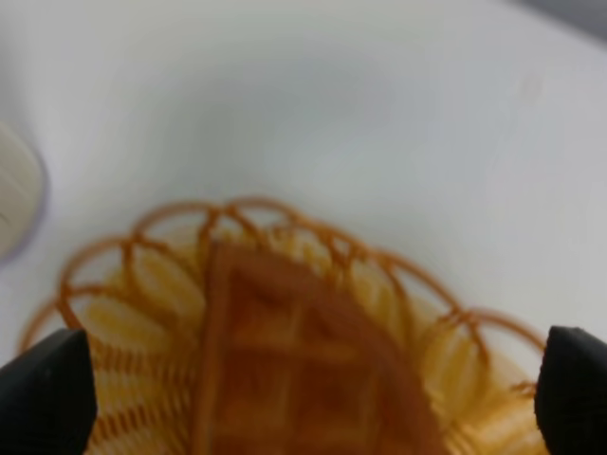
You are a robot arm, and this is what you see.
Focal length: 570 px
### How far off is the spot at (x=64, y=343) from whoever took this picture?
10.8 centimetres

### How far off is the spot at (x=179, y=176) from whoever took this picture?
25.7 centimetres

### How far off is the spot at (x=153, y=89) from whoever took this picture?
27.3 centimetres

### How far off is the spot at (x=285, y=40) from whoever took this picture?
27.4 centimetres

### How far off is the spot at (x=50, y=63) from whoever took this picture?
27.8 centimetres

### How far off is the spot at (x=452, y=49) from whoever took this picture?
26.6 centimetres

